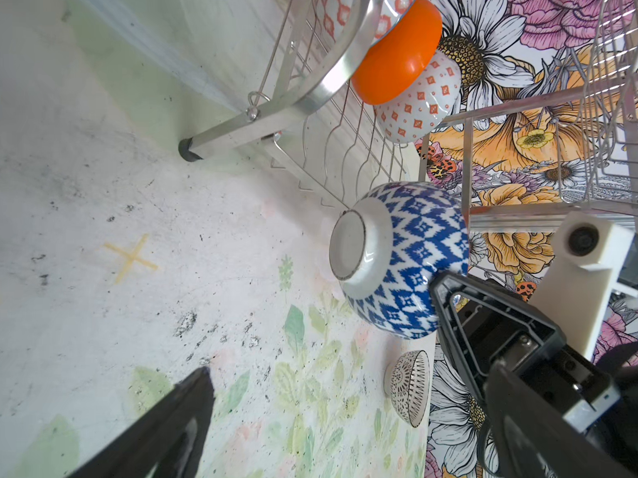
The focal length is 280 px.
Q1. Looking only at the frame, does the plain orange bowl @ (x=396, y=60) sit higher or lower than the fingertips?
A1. higher

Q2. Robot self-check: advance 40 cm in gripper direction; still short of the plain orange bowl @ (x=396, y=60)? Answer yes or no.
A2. no

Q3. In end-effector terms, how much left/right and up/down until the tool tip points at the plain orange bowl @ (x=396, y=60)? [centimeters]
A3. 4.7 cm to the right, then 9.9 cm up

